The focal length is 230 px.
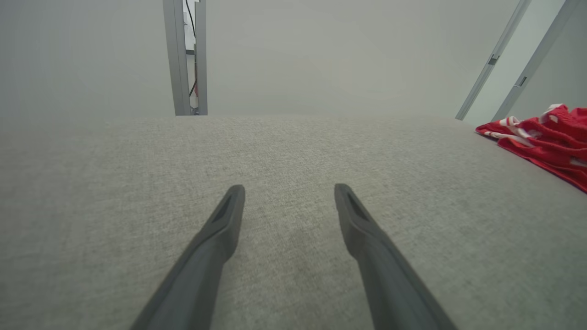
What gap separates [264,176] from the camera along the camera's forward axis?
0.153m

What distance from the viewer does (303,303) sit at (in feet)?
0.292

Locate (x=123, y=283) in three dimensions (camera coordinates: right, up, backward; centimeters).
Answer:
(-6.4, -4.7, -8.4)

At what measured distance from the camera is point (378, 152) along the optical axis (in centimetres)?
21.3

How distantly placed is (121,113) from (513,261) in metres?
0.592

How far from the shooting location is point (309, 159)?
183 millimetres

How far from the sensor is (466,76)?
2.612ft

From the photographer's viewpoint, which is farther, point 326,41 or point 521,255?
point 326,41

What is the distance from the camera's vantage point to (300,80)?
57.4 centimetres

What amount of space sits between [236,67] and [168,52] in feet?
0.442

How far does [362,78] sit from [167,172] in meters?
0.618

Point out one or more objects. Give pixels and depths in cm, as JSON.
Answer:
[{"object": "metal post", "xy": [181, 60], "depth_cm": 44.4}]

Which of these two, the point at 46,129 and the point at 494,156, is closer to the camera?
the point at 46,129

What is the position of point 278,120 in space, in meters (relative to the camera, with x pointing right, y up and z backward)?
(-0.016, 0.044, -0.257)

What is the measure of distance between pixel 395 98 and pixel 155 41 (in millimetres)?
668

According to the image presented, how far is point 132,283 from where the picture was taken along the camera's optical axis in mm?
84

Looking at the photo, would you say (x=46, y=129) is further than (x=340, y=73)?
No

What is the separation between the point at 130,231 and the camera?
10.2 centimetres
